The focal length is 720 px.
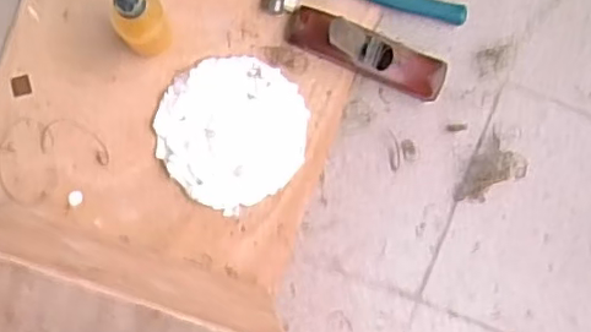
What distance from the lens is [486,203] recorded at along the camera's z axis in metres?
0.91

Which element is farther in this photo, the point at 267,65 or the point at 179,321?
the point at 267,65

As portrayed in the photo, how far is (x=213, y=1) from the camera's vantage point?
0.88 m

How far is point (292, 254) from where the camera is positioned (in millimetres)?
893

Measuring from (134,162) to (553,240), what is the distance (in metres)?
0.53

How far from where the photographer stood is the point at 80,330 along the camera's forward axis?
1.858ft

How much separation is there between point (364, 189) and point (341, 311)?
0.16 m

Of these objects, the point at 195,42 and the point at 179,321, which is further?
the point at 195,42

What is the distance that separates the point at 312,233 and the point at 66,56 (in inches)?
14.46

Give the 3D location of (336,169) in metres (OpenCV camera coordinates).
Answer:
(0.050, 0.005, 0.898)

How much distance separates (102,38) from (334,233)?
368mm

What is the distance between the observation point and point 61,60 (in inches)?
34.13

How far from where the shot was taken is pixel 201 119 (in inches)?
34.30

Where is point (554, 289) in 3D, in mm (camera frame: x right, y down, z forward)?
(324, 156, 914)

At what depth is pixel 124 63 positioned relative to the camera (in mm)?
869

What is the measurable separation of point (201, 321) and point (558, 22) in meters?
0.61

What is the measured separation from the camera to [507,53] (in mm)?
918

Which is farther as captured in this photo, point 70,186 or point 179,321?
point 70,186

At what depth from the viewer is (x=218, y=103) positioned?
34.41 inches

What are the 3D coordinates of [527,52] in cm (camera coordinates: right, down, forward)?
(28.6, -14.0, 92.0)

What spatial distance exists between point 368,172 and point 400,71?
0.13 meters
